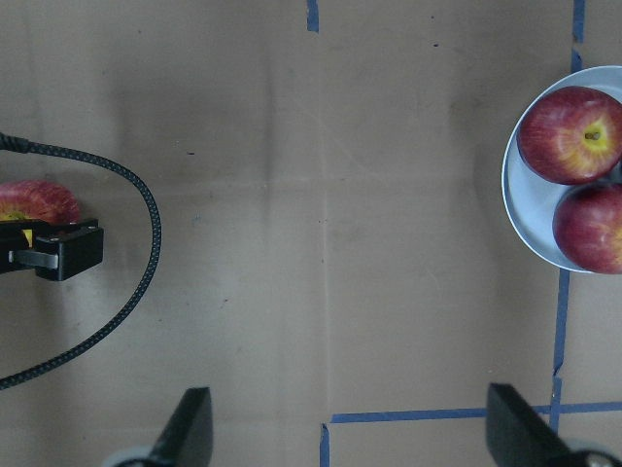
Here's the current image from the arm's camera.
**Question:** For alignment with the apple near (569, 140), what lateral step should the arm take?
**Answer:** Right: 183 mm

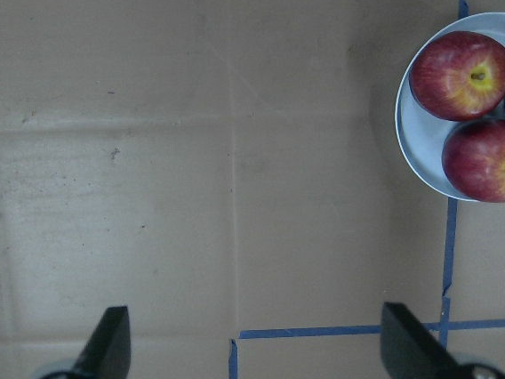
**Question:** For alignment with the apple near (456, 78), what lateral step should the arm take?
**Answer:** Right: 183 mm

